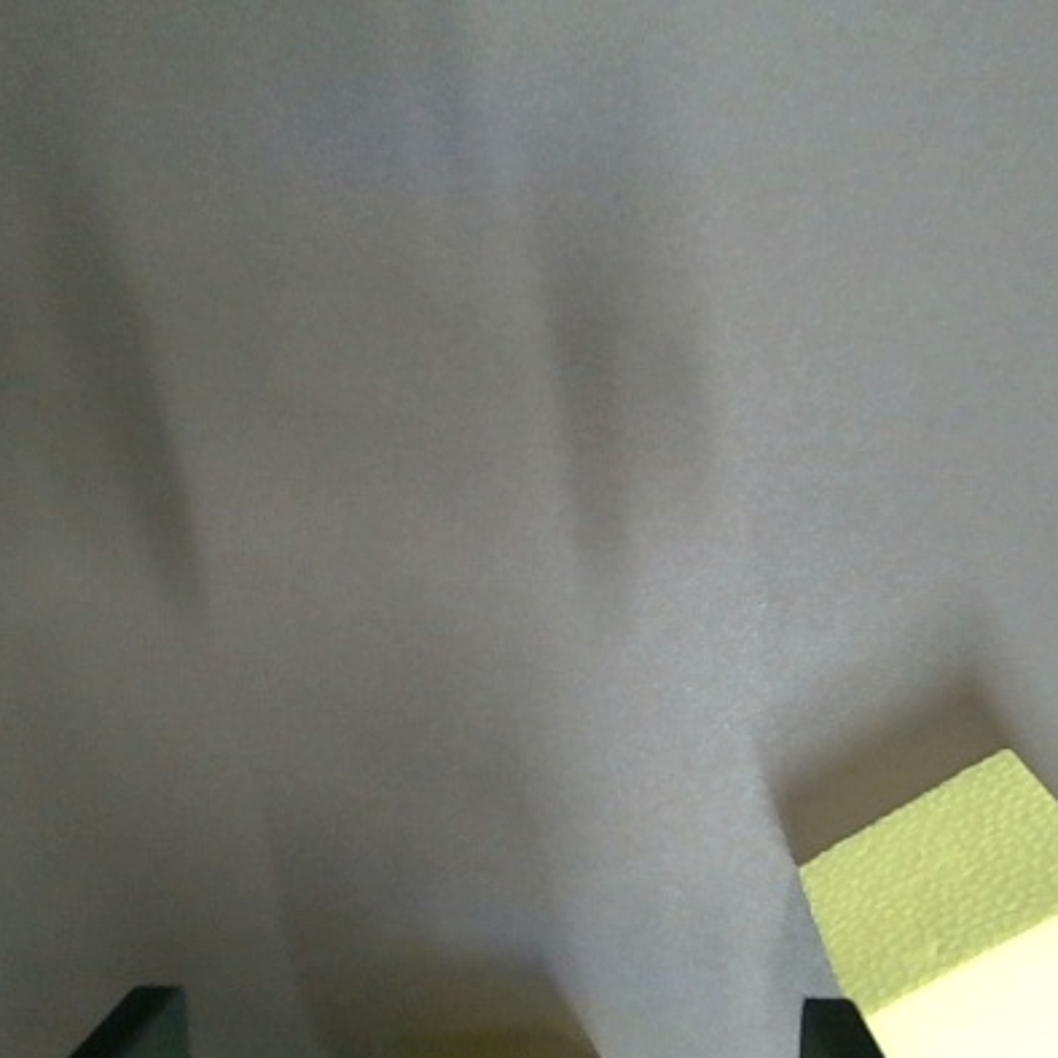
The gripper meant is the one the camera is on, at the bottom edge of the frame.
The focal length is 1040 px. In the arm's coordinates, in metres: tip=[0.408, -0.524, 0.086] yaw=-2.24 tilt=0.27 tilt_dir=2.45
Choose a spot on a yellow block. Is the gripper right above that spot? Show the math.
Yellow block: pixel (1032, 1013)
Where the gripper would land: (519, 773)
Offset right in the image ≈ 0.106 m
Offset up in the image ≈ -0.029 m
Image right, in the arm's axes = (cos(yaw), sin(yaw)) = (cos(-2.24), sin(-2.24)) = (-0.620, -0.784)
Image up, in the arm's axes = (-sin(yaw), cos(yaw)) = (0.784, -0.620)
Move = offset right * image right + offset up * image up = 0.106 * (-0.620, -0.784) + (-0.029) * (0.784, -0.620) = (-0.088, -0.065) m
New position = tip + move = (0.408, -0.524) + (-0.088, -0.065) = (0.320, -0.589) m
Length of the move = sqrt((-0.088)^2 + (-0.065)^2) = 0.109 m
Lined up (within 0.02 m)? 0.109 >= 0.02, so no
